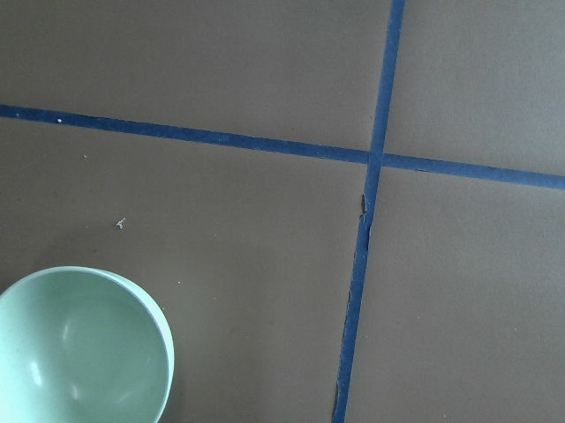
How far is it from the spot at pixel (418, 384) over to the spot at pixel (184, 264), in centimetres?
I'd say 20.8 centimetres.
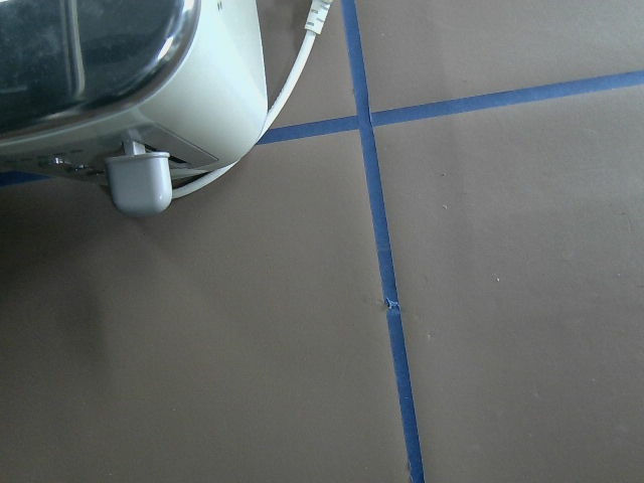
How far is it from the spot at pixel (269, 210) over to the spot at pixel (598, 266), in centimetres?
I'd say 23.7 centimetres.
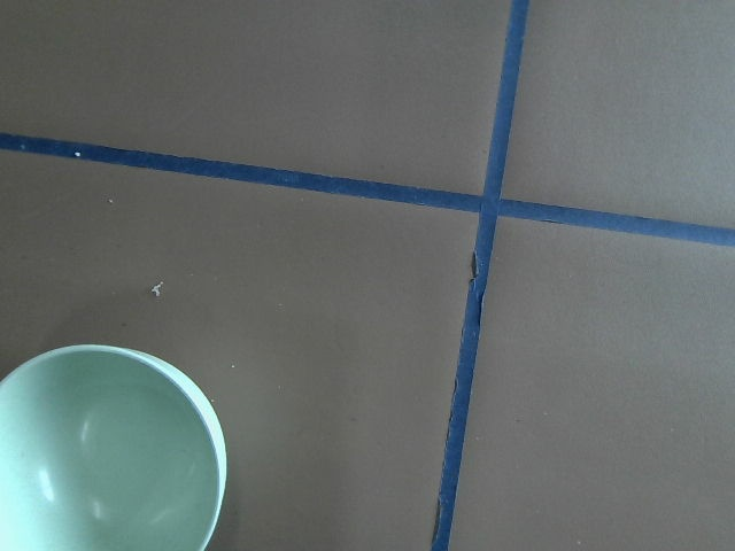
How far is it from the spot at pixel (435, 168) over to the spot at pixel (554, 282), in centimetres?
I'd say 9.8 centimetres.
